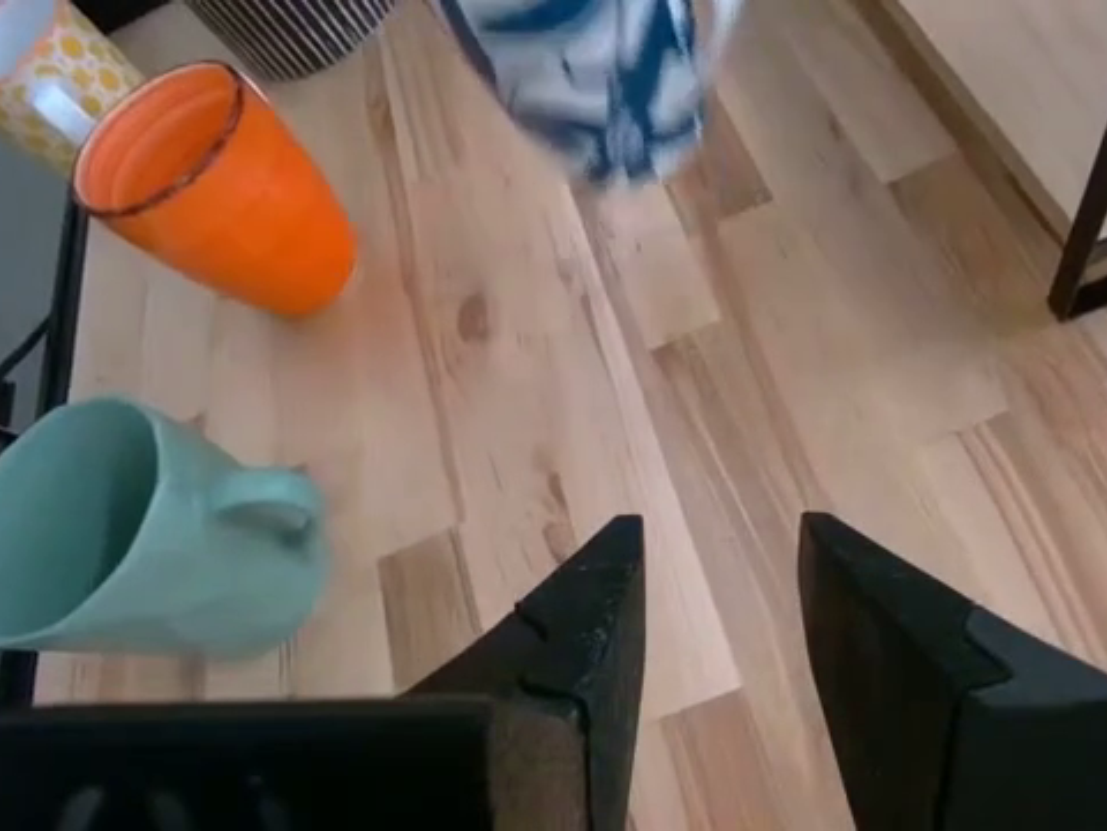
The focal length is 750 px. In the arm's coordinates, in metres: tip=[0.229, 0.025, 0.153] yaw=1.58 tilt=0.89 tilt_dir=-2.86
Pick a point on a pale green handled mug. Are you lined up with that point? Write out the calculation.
Pale green handled mug: pixel (139, 545)
Where the gripper would land, going straight down: (842, 695)
Gap right in the image ≈ -0.204 m
Gap up in the image ≈ 0.038 m
Image right, in the arm's axes = (cos(yaw), sin(yaw)) = (cos(1.58), sin(1.58)) = (-0.009, 1.000)
Image up, in the arm's axes = (-sin(yaw), cos(yaw)) = (-1.000, -0.009)
Move = gap right × image right + gap up × image up = -0.204 × (-0.009, 1.000) + 0.038 × (-1.000, -0.009) = (-0.036, -0.204) m
Target = tip + move = (0.229, 0.025) + (-0.036, -0.204) = (0.193, -0.179) m
Distance to move = √((-0.036)² + (-0.204)²) = 0.207 m
Lined up (within 0.02 m)? 0.207 ≥ 0.02, so no
